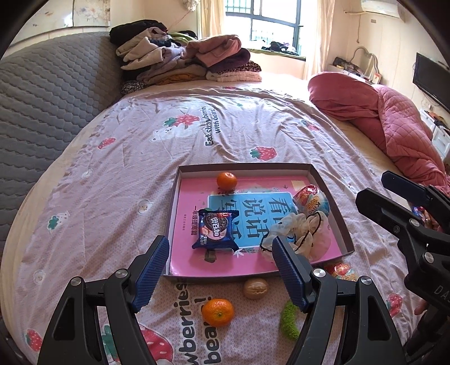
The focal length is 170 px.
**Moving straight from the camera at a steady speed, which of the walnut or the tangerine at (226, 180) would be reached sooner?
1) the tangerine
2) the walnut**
2) the walnut

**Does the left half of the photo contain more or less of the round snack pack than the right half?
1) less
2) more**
1) less

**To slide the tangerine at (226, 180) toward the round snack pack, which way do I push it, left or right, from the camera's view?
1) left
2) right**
2) right

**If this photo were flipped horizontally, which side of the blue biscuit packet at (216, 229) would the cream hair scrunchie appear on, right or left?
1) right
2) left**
2) left

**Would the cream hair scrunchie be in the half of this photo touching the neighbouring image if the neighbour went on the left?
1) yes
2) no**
2) no

